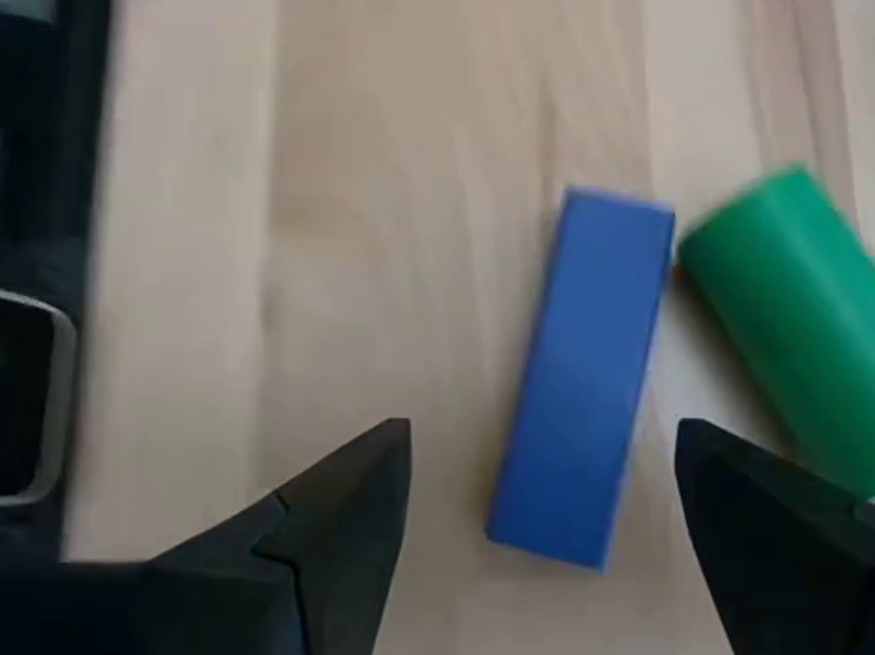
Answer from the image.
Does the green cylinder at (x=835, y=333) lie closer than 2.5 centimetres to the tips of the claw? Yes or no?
No.
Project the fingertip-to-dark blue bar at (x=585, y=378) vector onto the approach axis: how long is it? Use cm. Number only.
1.3
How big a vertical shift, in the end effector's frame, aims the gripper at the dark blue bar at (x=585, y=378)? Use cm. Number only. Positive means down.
-0.6
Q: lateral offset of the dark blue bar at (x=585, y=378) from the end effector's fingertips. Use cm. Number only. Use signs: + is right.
0.8
